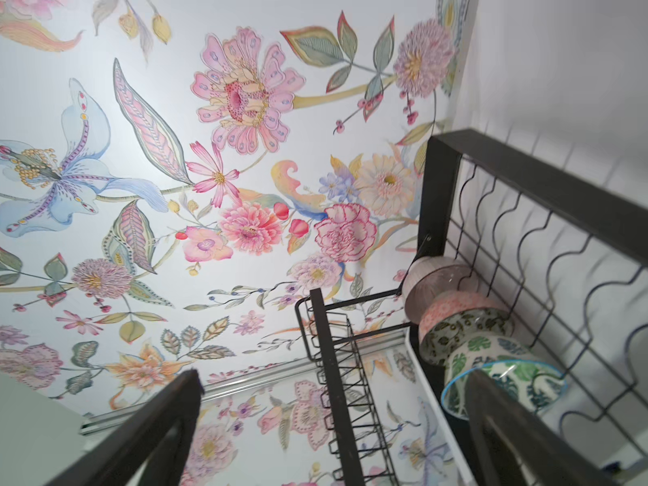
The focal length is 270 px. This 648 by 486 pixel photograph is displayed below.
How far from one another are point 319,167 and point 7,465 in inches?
35.10

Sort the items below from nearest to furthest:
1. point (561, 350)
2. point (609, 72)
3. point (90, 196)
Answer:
point (609, 72)
point (561, 350)
point (90, 196)

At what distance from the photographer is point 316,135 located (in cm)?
42.2

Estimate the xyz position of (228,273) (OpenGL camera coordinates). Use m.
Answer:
(-0.198, -0.057, -0.570)

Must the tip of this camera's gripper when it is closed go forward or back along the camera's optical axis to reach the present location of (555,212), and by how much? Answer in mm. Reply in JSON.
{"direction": "forward", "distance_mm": 85}

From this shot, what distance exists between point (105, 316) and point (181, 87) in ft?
1.577

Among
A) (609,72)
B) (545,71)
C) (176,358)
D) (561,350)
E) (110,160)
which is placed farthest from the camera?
(176,358)

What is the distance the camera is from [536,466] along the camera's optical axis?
2.54 inches

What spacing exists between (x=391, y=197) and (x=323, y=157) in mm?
162

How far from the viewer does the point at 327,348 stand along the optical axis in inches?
13.25

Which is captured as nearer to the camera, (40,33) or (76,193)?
(40,33)

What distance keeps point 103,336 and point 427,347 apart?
2.176 ft

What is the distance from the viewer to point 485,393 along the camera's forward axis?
8.3 centimetres

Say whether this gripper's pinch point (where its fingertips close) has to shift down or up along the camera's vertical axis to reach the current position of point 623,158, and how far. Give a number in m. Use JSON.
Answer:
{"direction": "up", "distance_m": 0.105}

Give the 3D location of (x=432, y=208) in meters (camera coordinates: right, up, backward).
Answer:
(0.155, 0.048, -0.386)

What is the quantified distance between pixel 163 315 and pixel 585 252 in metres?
0.698

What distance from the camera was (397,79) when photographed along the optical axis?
0.390 m

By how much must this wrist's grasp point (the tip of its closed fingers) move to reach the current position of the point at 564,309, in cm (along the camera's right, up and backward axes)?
(22.3, -1.1, -15.5)

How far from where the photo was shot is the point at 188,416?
91 millimetres

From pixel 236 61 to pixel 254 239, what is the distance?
0.930 ft

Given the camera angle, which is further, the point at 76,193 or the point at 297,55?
the point at 76,193

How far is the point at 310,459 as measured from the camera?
0.714m

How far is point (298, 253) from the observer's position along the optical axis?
1.893 feet

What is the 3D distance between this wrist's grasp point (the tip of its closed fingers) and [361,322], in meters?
0.724

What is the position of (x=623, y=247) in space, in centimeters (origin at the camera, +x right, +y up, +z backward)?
(16.6, -0.2, -14.7)

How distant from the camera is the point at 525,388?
32.1 centimetres

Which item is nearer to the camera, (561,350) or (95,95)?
(561,350)
